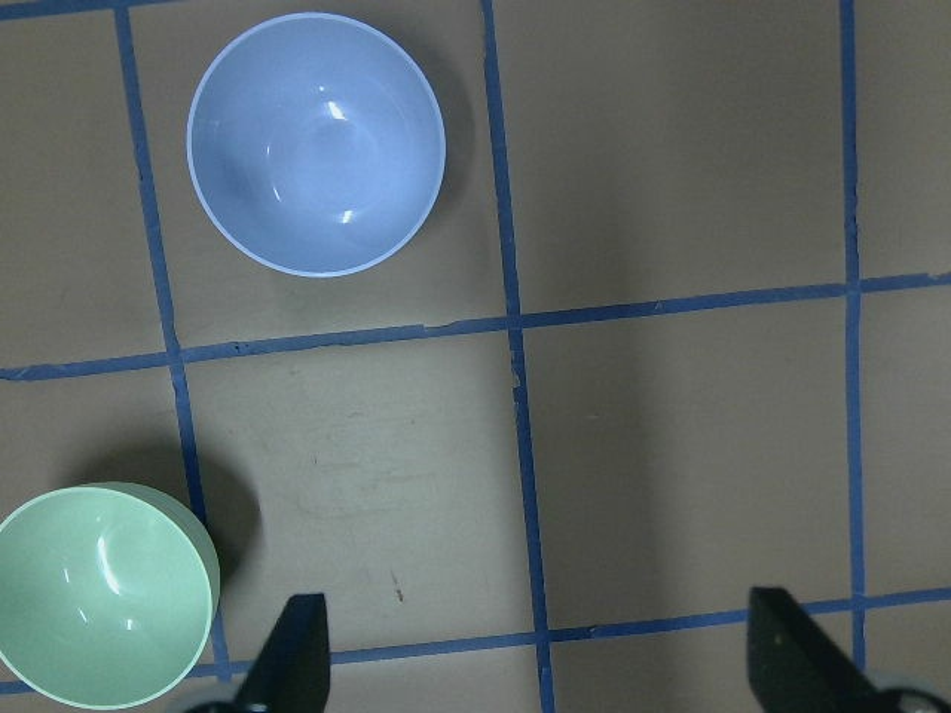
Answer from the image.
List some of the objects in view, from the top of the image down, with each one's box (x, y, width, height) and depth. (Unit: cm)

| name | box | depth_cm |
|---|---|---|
| blue bowl | [186, 13, 260, 263] | 46.2 |
| green cup | [0, 483, 220, 227] | 49.8 |

